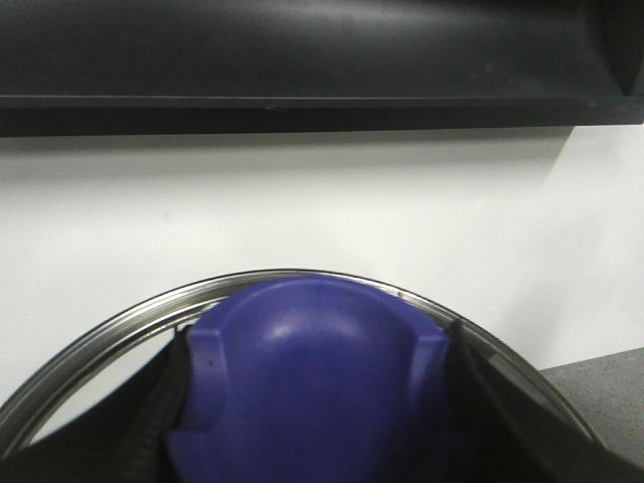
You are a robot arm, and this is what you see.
Quick one: depth of the spot at pixel column 262, row 137?
[A] 175 mm [B] 82 mm [C] 374 mm
-> [C]
What's the z-distance of the spot at pixel column 173, row 117 from the camera?
[A] 183 mm [B] 425 mm [C] 279 mm [D] 121 mm
-> [C]
How far does the camera sit from the spot at pixel column 394, row 43?
[A] 345 mm [B] 502 mm
-> [A]
